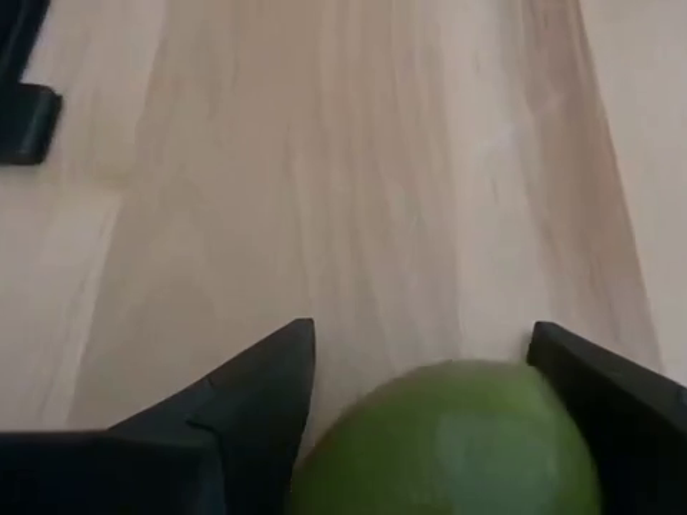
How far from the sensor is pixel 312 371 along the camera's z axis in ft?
0.34

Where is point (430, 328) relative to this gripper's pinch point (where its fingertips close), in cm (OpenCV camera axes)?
(0.0, -0.2, 0.0)

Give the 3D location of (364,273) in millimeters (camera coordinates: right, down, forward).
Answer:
(5, 4, 115)

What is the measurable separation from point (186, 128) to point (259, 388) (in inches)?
3.78

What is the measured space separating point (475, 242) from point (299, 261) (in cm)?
4.5

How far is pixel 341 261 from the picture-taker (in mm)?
118

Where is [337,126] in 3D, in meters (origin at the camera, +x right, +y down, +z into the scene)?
(-0.002, -0.037, 0.133)

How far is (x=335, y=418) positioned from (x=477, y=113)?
0.09 m

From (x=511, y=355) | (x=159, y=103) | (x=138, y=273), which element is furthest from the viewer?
(x=159, y=103)

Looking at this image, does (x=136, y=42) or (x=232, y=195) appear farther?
(x=136, y=42)

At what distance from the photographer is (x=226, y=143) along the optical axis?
137mm

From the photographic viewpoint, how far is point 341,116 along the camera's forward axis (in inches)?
5.30

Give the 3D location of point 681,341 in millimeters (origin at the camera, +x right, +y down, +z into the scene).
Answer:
(77, 19, 98)

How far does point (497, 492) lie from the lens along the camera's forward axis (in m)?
0.07

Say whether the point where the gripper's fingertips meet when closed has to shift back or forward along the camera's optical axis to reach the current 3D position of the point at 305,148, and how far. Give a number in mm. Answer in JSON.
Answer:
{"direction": "forward", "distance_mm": 25}

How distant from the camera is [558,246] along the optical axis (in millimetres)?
110

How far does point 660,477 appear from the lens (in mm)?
61

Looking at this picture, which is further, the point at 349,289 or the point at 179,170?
the point at 179,170

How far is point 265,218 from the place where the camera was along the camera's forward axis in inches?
4.94

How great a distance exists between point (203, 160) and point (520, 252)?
9.0 cm

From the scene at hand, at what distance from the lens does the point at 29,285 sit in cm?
12.8

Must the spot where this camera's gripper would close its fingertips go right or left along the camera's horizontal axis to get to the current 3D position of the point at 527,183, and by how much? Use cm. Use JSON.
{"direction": "right", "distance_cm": 2.8}

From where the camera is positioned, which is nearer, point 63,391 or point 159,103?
point 63,391

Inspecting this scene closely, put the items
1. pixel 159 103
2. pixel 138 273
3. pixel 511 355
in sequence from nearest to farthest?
pixel 511 355 → pixel 138 273 → pixel 159 103

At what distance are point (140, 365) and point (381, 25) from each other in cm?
12.1

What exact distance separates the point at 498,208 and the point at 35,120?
0.14 metres

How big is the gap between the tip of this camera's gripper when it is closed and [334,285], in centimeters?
2.7
